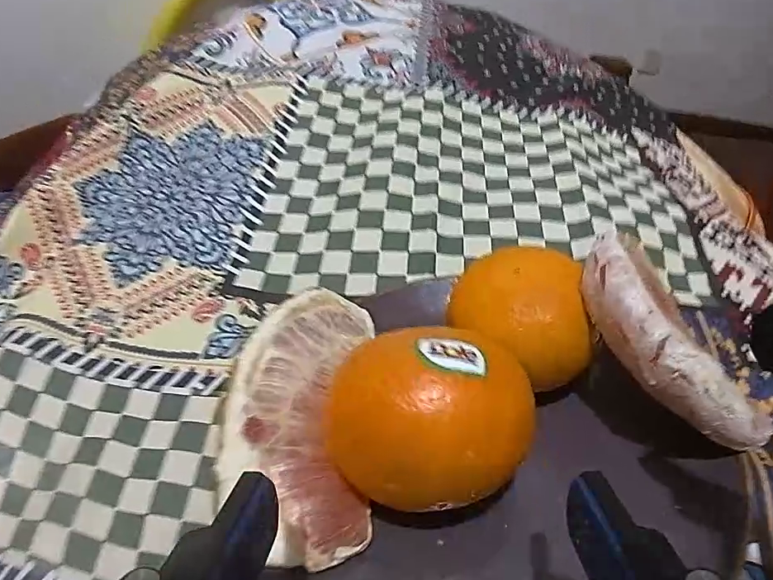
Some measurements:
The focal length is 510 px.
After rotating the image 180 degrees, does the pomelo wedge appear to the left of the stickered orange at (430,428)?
no

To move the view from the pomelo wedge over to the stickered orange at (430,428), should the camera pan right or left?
right

